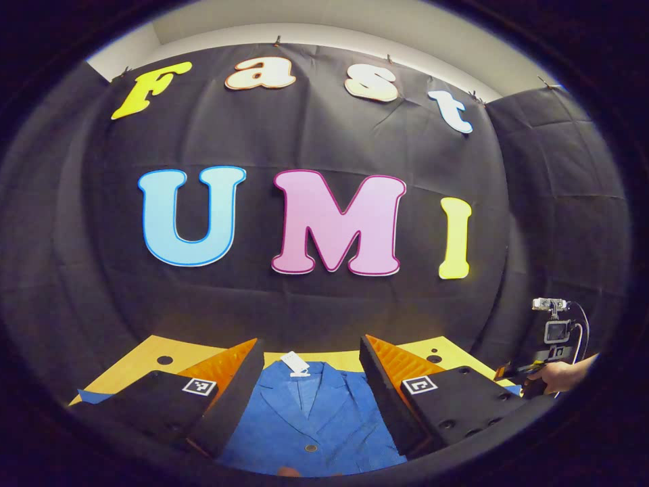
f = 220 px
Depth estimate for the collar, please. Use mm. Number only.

555

